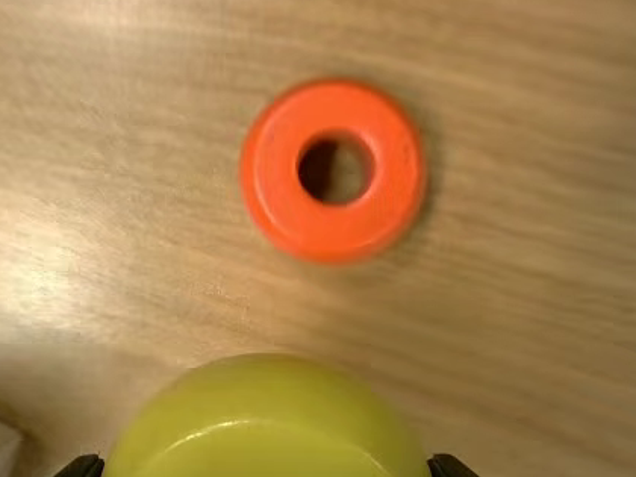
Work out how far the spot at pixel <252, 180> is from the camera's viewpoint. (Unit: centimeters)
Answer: Roughly 13.3 cm.
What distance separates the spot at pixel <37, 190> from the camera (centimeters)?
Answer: I'd estimate 14.9 cm.
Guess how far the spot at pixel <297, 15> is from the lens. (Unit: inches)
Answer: Approximately 6.0 in.
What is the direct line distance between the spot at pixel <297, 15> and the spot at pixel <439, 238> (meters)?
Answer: About 0.067 m, straight-line.
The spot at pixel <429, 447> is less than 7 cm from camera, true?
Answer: No
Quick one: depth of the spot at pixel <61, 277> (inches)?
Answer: Maybe 5.9 in.
